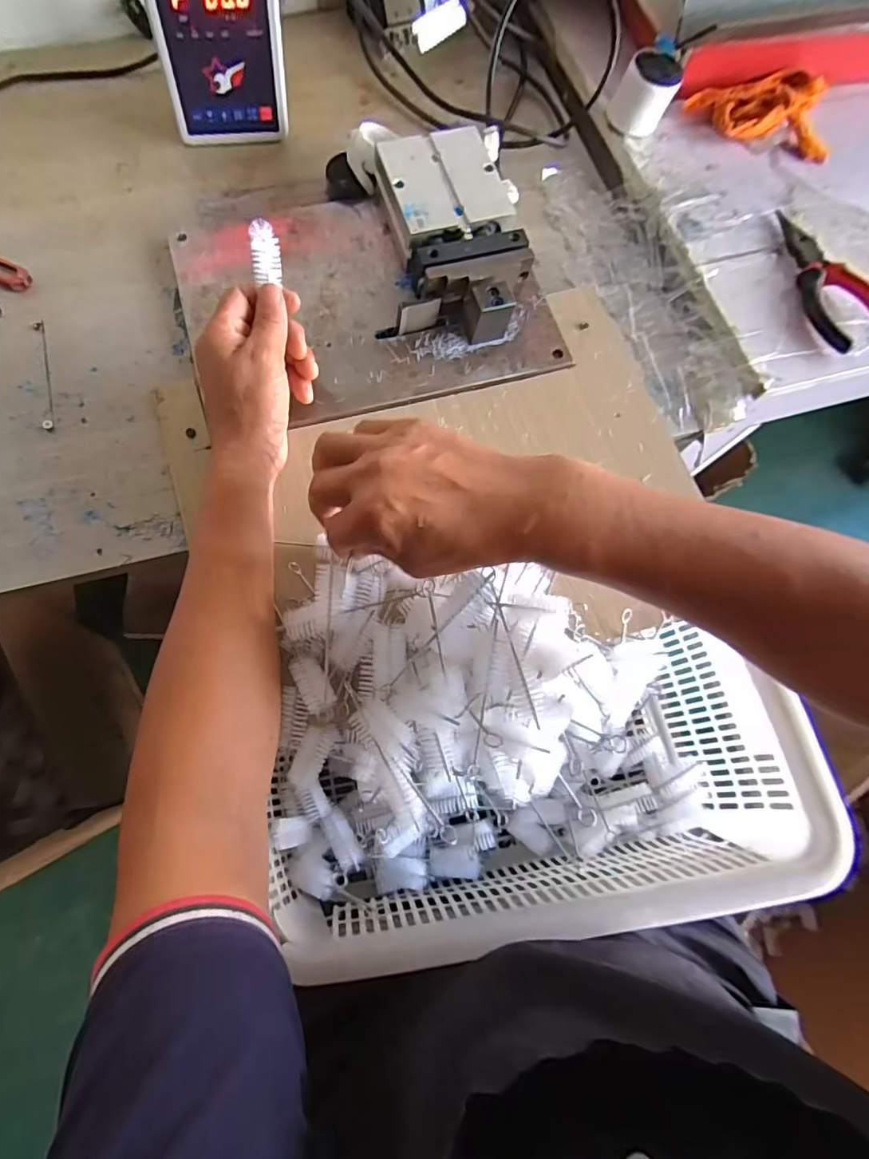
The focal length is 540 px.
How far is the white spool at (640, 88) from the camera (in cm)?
52.0
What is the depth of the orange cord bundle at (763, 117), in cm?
53.7
